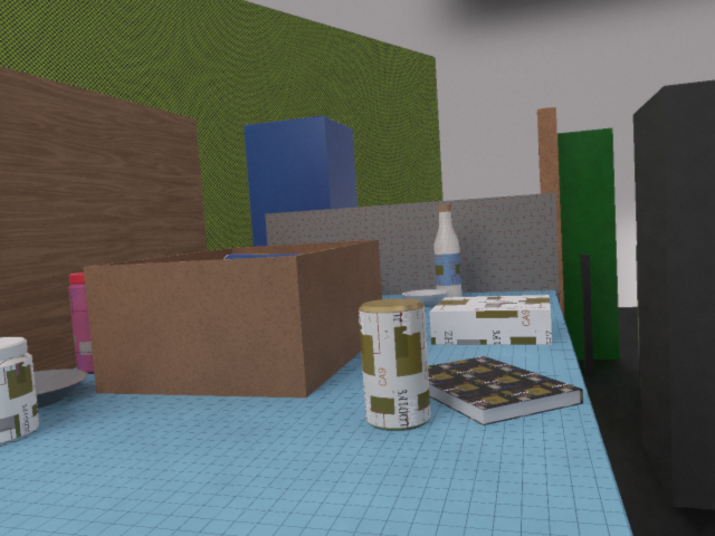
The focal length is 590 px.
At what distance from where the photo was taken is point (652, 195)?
1.80 meters

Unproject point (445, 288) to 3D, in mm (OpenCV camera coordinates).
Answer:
(208, 49, 1391)

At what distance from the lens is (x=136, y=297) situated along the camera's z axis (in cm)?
75.3

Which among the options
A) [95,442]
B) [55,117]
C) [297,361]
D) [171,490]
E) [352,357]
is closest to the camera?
[171,490]

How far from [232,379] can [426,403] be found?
26.5cm

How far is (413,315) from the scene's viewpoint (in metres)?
0.56

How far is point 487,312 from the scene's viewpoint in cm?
91.3

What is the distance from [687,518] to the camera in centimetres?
164.7

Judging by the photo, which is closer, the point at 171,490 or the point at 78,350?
the point at 171,490

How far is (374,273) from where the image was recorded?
3.394ft

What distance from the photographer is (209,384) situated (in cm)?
73.5

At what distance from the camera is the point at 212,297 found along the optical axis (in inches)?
28.44

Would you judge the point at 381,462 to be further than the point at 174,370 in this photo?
No

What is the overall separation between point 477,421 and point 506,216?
0.99 meters

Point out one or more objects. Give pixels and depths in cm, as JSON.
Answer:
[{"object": "can", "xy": [394, 364], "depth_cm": 56.2}, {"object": "box", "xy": [492, 321], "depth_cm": 91.2}, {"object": "book", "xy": [497, 390], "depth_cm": 62.6}, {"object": "bottle", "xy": [447, 255], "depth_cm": 138.2}]

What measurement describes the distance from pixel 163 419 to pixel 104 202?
2.767 ft

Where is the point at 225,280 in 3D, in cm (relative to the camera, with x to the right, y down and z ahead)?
(-16.1, 1.6, 71.5)

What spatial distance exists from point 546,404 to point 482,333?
1.052 feet
